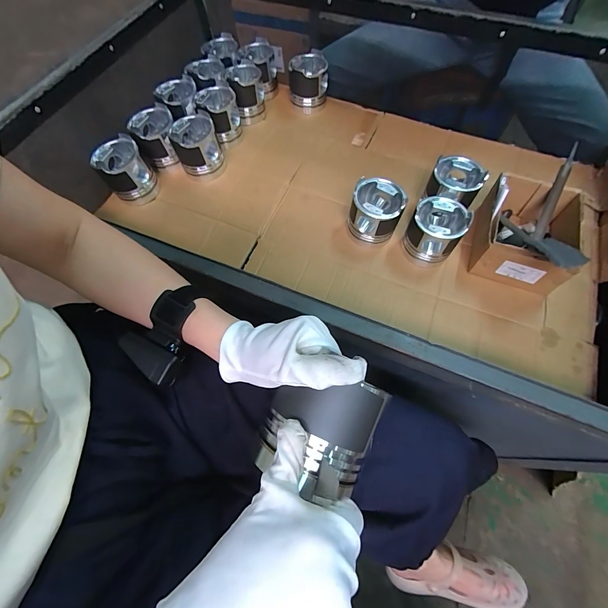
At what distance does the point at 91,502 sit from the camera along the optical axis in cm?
27.3

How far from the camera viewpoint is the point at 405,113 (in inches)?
33.71

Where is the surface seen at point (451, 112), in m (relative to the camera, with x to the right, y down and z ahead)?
(0.398, -0.517, 0.844)

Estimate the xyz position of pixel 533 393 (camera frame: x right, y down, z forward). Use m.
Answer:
(0.224, 0.087, 0.306)

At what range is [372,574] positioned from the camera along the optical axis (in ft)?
2.558

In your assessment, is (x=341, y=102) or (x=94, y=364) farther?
(x=341, y=102)

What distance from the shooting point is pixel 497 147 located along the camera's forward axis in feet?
2.565

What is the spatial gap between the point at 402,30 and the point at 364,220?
0.541 m

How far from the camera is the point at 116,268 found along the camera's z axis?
312 mm

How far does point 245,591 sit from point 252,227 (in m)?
0.612

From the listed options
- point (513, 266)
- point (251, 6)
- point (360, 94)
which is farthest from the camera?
point (251, 6)

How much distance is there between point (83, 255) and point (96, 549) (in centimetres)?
26.6

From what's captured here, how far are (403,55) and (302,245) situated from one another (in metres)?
0.610

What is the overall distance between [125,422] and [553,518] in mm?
1050

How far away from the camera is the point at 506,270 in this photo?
0.579m

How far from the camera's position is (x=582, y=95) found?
28.38 inches

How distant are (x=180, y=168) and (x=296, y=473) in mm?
739

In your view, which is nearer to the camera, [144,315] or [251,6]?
[144,315]

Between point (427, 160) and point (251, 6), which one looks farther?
point (251, 6)

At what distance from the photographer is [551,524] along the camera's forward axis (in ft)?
2.625

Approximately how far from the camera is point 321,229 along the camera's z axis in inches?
25.46

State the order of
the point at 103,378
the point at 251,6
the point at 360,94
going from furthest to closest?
the point at 251,6
the point at 360,94
the point at 103,378

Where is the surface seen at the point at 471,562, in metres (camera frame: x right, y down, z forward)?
(0.313, 0.484, 0.586)
